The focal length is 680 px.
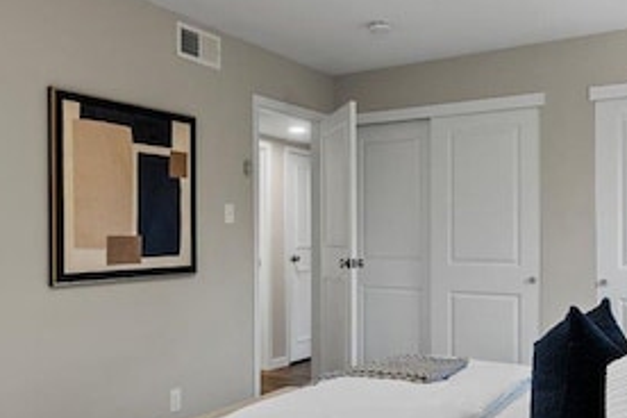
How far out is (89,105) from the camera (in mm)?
3227

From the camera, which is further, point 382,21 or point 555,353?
point 382,21

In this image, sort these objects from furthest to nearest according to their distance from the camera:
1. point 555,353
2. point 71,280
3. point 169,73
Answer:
1. point 169,73
2. point 71,280
3. point 555,353

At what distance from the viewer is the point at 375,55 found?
456 cm

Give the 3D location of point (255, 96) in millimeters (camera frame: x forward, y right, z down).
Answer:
(4299, -356, -689)

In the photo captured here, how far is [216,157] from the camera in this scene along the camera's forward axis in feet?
13.1

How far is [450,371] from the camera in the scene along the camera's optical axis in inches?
96.8

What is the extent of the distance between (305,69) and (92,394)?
2.64 meters

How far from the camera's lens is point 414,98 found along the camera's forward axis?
15.5 ft

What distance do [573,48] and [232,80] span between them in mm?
2061

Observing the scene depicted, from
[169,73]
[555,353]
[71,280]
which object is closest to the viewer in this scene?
[555,353]

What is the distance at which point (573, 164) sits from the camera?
4.07 m

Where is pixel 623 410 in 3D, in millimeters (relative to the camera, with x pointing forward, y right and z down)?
(1293, 616, 400)

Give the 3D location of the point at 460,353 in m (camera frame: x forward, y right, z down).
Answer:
(4.39, 0.98, 0.97)

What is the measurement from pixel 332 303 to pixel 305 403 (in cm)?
270

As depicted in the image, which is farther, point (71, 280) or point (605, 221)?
point (605, 221)

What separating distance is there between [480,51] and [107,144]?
244 cm

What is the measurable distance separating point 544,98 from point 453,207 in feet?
2.91

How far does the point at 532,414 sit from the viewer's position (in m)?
1.53

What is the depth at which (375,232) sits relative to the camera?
16.0ft

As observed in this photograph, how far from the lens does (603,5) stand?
3571mm

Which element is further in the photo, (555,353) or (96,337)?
(96,337)

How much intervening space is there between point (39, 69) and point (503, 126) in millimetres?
2724
